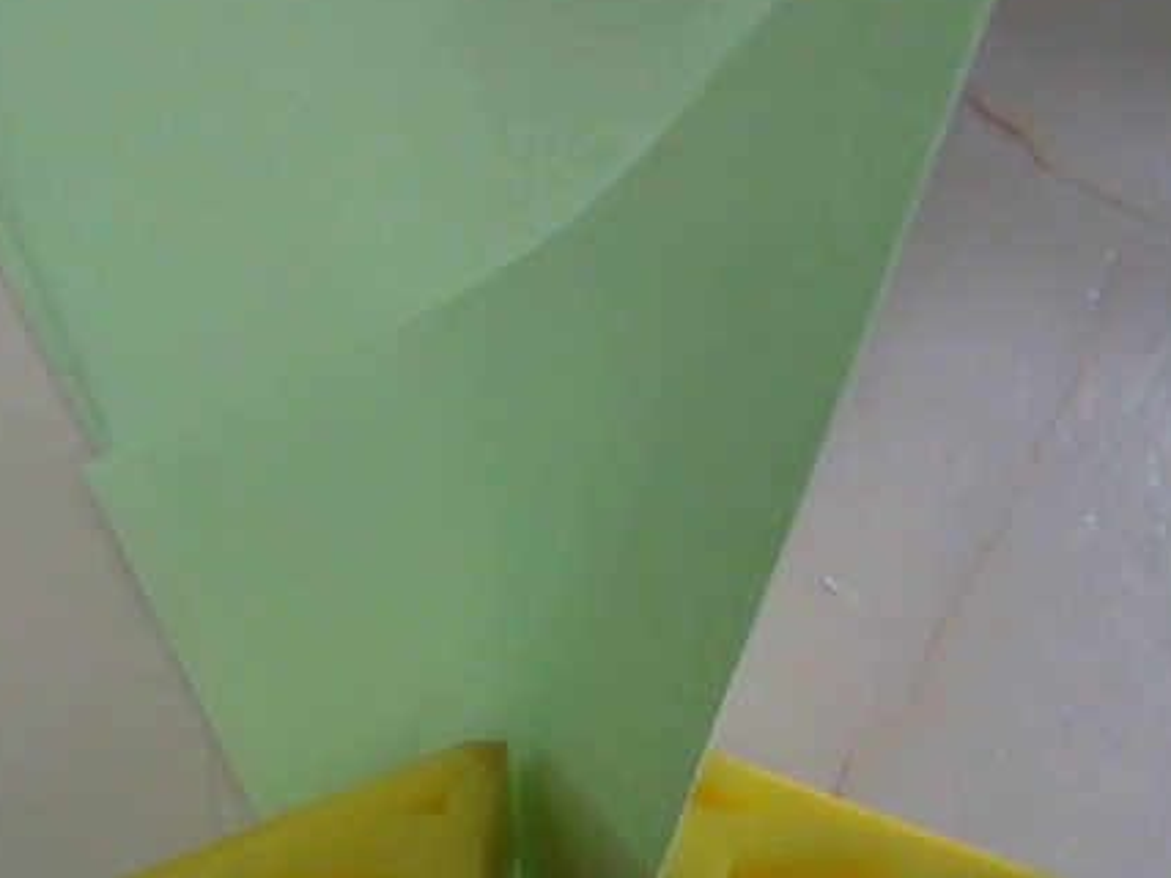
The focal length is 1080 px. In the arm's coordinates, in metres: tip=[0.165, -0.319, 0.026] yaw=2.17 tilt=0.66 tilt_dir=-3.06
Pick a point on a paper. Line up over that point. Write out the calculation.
Paper: pixel (431, 122)
Spot straight below the gripper: (570, 798)
Offset right in the image ≈ -0.010 m
Offset up in the image ≈ 0.062 m
Image right, in the arm's axes = (cos(yaw), sin(yaw)) = (cos(2.17), sin(2.17)) = (-0.564, 0.826)
Image up, in the arm's axes = (-sin(yaw), cos(yaw)) = (-0.826, -0.564)
Move = offset right × image right + offset up × image up = -0.010 × (-0.564, 0.826) + 0.062 × (-0.826, -0.564) = (-0.046, -0.043) m
Target = tip + move = (0.165, -0.319) + (-0.046, -0.043) = (0.119, -0.362) m
Length of the move = √((-0.046)² + (-0.043)²) = 0.063 m
Lined up already (within 0.02 m)? 0.063 ≥ 0.02, so no
